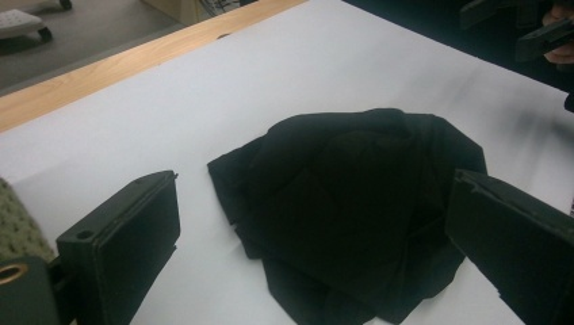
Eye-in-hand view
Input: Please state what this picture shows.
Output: The picture shows a crumpled black cloth lying on a white surface between two dark gripper jaws.
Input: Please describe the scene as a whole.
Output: A rumpled piece of black fabric rests on a white tabletop, with a dark gripper jaw on either side of it. Further dark equipment is partly visible at the upper right, and a carpeted floor can be seen at the upper left.
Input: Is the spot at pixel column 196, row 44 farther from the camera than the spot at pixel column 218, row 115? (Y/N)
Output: Y
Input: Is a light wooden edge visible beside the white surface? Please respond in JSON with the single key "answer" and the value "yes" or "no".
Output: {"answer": "yes"}
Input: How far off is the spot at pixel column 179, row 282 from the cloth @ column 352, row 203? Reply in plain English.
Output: The vector from the cloth @ column 352, row 203 to the spot at pixel column 179, row 282 has a length of 15.2 centimetres.
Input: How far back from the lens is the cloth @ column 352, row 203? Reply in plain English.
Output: Looking through the camera, the cloth @ column 352, row 203 is about 23.3 centimetres away.
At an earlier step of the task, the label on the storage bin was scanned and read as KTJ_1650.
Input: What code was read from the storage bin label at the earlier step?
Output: KTJ_1650
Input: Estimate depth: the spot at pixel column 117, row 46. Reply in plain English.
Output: In this image, the depth of the spot at pixel column 117, row 46 is roughly 154.3 centimetres.
